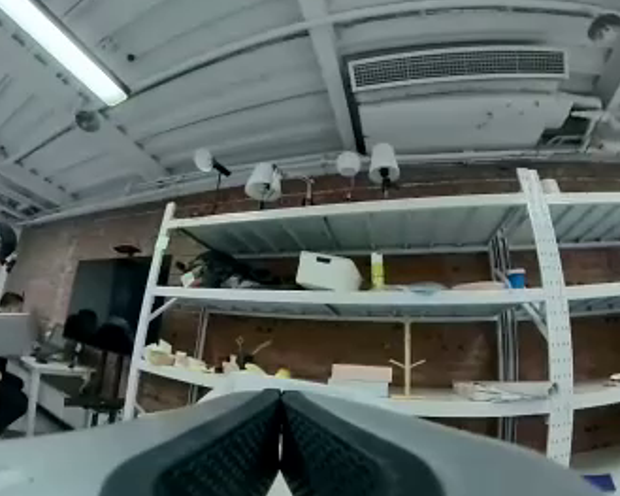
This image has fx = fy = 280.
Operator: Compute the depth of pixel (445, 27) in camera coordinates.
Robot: Close to 1.321 m.
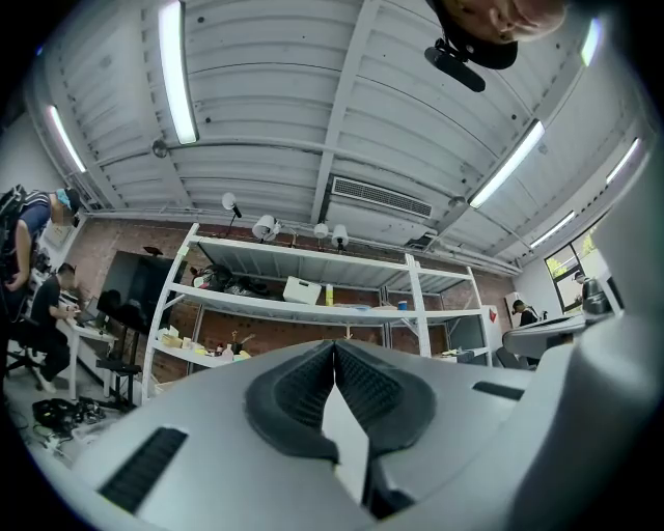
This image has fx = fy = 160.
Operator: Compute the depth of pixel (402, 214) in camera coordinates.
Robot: Close to 1.754 m.
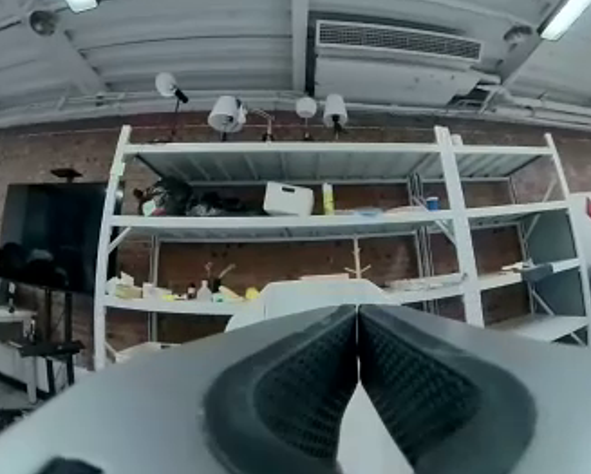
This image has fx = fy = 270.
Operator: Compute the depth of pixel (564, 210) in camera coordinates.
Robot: Close to 1.353 m.
